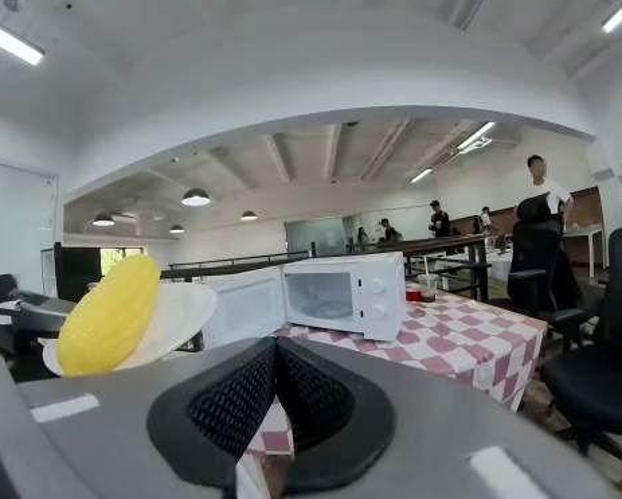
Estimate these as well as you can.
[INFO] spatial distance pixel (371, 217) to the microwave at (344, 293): 4.83 m
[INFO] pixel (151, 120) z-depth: 1.42 m
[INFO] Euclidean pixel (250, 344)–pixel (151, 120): 2.45 m
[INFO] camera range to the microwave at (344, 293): 0.69 m
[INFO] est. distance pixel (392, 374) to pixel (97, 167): 2.96 m
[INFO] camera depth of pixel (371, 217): 5.20 m
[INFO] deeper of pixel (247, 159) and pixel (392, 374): Pixel (247, 159)
